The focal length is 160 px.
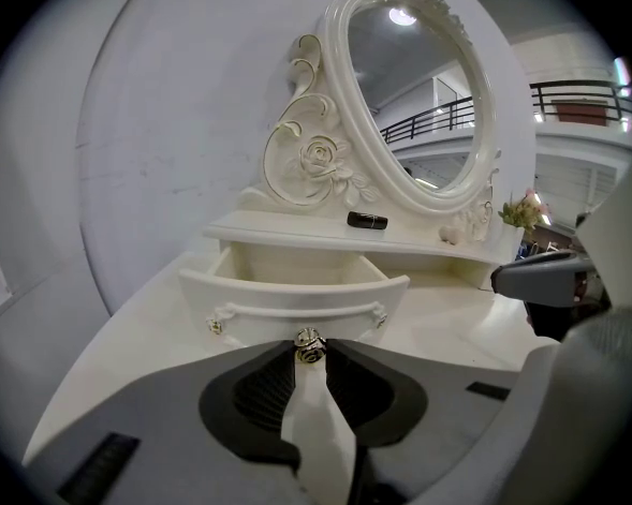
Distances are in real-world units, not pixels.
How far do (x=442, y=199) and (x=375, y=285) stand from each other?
334 mm

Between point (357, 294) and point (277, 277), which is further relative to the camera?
point (277, 277)

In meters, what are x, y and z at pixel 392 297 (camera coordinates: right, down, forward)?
(0.062, 0.036, 0.122)

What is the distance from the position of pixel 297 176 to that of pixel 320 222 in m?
0.086

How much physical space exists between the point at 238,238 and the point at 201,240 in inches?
8.35

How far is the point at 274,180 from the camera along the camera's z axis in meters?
0.240

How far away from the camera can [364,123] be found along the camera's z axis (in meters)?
0.222

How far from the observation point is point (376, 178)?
27.2 centimetres

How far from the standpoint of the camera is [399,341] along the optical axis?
0.539 feet

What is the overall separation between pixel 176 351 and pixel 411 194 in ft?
1.375

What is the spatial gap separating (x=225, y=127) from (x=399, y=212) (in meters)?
0.371

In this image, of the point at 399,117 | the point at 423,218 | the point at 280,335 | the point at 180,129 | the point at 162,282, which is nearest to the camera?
the point at 280,335

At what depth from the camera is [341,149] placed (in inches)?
9.60

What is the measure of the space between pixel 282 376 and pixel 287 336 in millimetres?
30

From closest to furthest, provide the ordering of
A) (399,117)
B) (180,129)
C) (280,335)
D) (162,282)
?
(280,335), (162,282), (180,129), (399,117)

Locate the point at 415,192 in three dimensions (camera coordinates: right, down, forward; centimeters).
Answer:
(19.9, -12.1, 28.6)

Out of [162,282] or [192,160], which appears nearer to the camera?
[162,282]

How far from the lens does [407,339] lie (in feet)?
0.551

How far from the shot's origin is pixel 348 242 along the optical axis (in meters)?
0.162

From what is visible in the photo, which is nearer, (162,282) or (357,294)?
(357,294)

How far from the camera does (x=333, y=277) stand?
19.6 cm

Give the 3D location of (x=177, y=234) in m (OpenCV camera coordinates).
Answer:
(-0.281, -0.039, 0.267)

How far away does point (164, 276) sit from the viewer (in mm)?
184
